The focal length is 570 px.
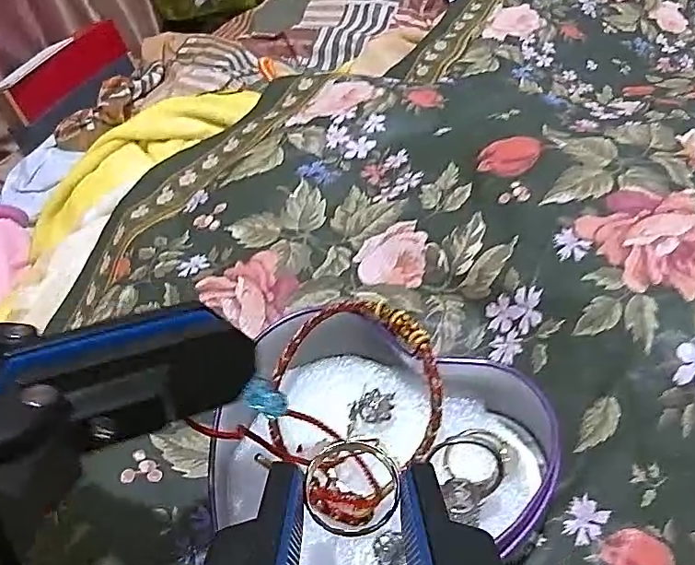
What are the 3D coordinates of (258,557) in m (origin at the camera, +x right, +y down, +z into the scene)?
(-0.015, 0.046, 0.087)

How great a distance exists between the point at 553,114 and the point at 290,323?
0.173 m

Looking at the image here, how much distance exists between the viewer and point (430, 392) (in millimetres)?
153

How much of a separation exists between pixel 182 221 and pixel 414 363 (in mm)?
170

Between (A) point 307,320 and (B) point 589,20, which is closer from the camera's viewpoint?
(A) point 307,320

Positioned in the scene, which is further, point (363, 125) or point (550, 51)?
point (550, 51)

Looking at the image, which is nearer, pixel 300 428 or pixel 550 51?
pixel 300 428

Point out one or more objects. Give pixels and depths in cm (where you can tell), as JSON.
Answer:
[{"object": "gold ring", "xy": [353, 483]}, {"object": "heart-shaped purple-rimmed box", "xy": [532, 472], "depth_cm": 13.7}, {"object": "turquoise bead", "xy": [267, 400]}]

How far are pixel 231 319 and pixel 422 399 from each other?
0.092 m

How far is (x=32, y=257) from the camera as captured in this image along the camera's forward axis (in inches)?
17.49

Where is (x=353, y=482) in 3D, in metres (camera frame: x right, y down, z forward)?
(0.002, 0.055, 0.150)

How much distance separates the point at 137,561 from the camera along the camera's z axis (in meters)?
0.159

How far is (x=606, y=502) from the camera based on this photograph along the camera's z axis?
152mm

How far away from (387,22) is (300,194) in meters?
0.771

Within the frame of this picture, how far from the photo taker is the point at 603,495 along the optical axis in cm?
15.4

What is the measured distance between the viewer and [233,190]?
0.939 feet

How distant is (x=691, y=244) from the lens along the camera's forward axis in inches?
7.16

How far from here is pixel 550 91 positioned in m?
0.419
